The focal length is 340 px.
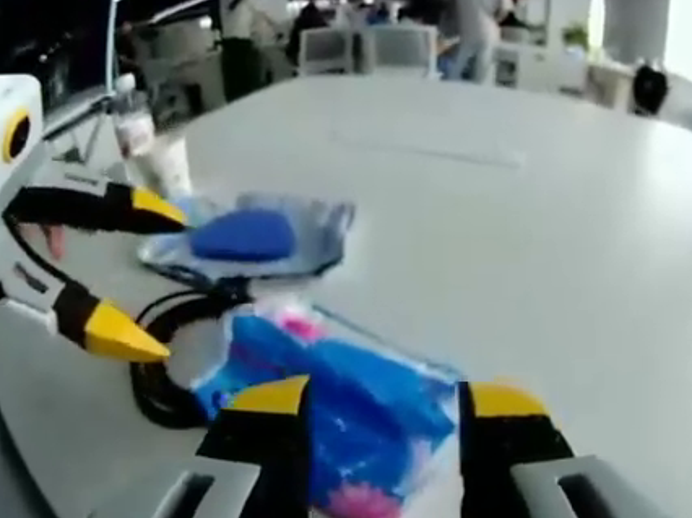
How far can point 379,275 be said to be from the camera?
281 mm

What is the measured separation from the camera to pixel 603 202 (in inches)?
13.23

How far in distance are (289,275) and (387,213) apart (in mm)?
128

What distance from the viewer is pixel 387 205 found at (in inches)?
14.30

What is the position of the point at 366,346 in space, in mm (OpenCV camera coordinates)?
(13, 60, 228)

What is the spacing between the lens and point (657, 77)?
1206mm

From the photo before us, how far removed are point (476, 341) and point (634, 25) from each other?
17.709 feet

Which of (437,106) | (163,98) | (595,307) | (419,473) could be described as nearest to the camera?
(419,473)

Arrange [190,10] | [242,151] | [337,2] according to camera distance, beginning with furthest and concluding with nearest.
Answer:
[190,10] → [337,2] → [242,151]

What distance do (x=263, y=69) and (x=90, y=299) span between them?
363.6 cm

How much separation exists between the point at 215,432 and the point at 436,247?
0.259m

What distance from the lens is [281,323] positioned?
20.7cm

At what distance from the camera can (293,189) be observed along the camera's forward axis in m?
0.410

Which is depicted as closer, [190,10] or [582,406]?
[582,406]

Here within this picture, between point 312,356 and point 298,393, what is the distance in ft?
0.256

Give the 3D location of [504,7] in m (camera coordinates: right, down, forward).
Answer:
(1.178, -1.925, 1.909)

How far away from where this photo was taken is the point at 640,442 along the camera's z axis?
5.16 inches

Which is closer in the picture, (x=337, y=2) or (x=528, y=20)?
(x=337, y=2)

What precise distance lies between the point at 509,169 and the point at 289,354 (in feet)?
1.247

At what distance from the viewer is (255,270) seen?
0.962ft

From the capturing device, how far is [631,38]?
270.8 cm

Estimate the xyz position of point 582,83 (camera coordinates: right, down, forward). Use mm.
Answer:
(3212, -2378, 3449)

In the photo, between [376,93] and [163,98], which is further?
[163,98]
